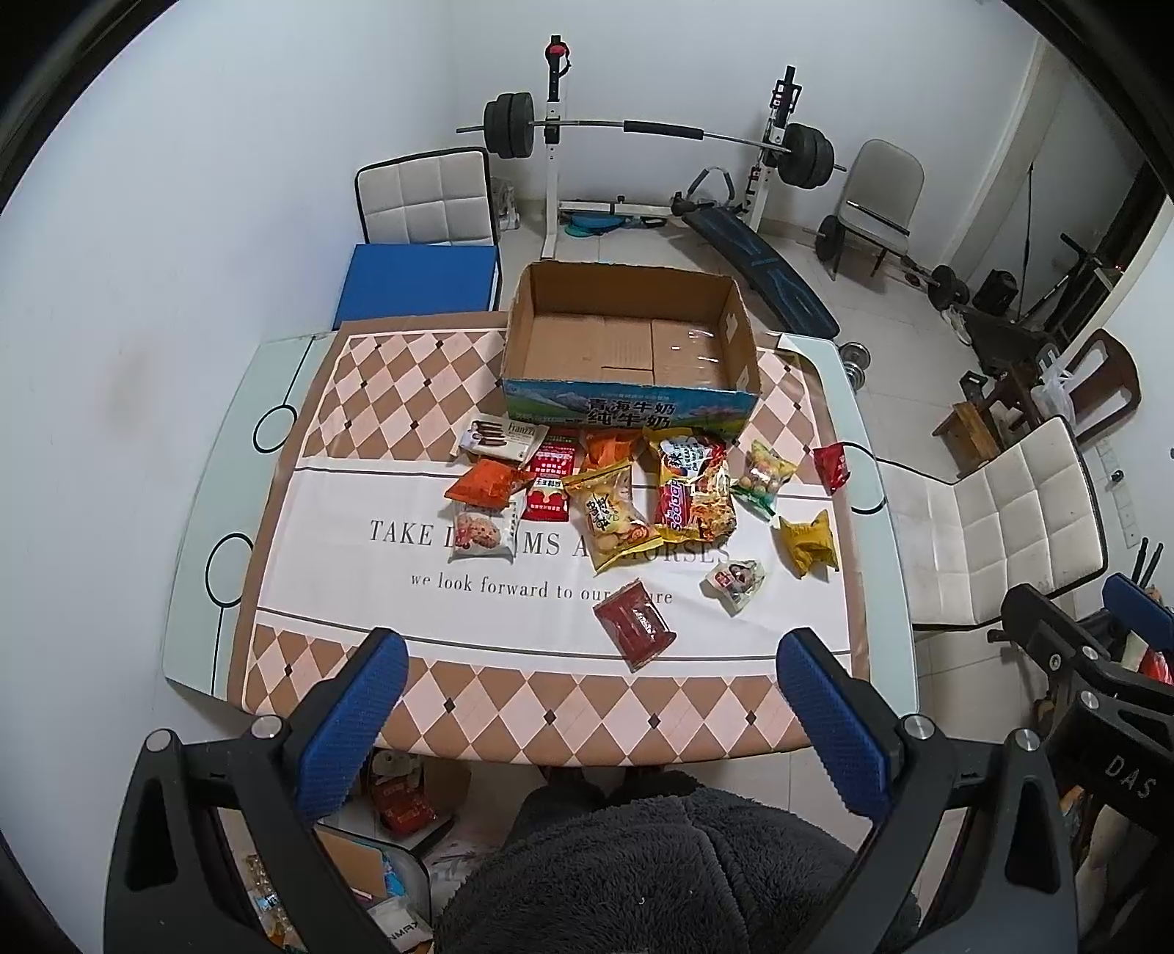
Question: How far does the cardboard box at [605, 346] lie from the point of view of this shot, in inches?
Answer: about 28 in

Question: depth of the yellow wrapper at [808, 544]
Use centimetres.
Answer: about 55 cm

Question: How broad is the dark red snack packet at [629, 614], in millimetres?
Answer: about 65 mm

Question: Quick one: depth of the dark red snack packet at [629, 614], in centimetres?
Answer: about 53 cm

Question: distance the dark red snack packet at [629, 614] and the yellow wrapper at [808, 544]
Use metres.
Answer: about 0.25 m

